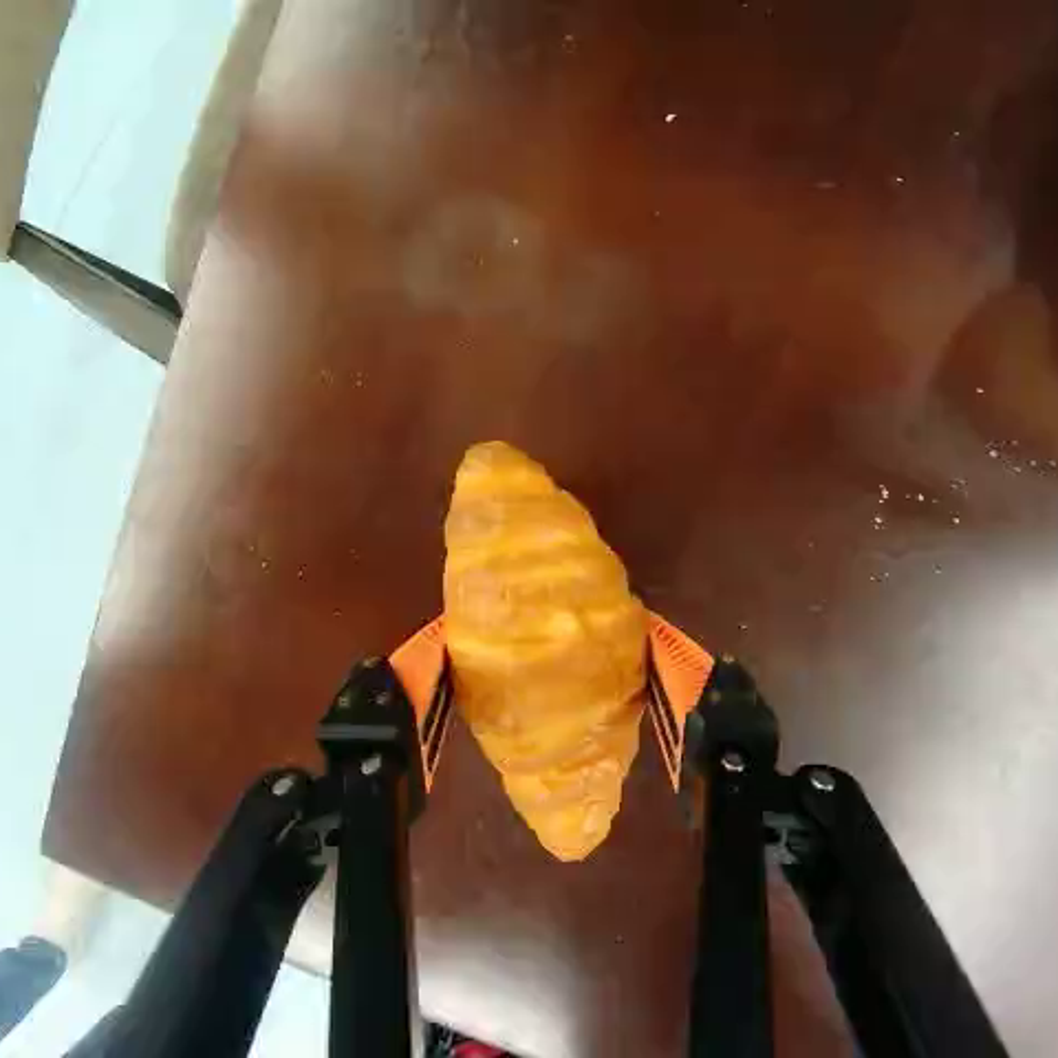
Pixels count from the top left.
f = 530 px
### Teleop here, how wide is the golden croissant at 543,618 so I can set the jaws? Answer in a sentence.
It's about 2.4 inches across.

